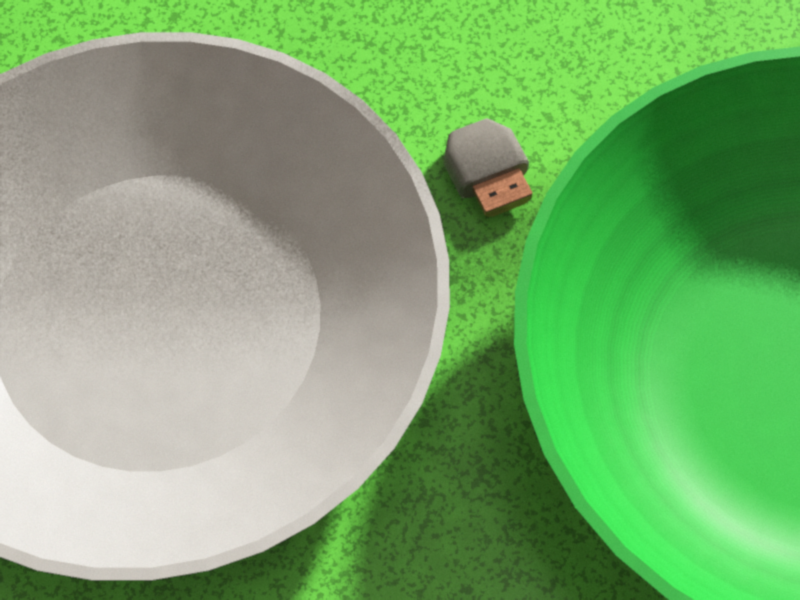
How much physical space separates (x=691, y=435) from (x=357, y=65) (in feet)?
0.475

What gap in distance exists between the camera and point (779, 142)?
1.411ft

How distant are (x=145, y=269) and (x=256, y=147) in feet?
0.149

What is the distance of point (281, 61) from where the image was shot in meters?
0.436

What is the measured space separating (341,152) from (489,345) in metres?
0.065

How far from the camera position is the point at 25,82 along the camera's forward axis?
43.5cm

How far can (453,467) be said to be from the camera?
41.0cm

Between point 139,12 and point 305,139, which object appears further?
point 139,12

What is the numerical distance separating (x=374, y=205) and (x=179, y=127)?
6.1 cm

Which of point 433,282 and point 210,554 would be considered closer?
point 210,554

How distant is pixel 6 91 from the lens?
1.423 feet

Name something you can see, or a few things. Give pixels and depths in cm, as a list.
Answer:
- plug [488, 166]: 43.8 cm

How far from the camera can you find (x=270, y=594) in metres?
0.396

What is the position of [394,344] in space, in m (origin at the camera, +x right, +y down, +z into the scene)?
(-0.001, 0.011, 0.406)

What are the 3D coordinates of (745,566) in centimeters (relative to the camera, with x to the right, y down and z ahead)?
(8.3, 6.4, 38.6)

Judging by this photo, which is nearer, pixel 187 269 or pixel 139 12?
pixel 187 269

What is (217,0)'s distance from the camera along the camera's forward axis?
1.554 ft

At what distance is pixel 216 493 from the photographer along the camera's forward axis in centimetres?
39.7
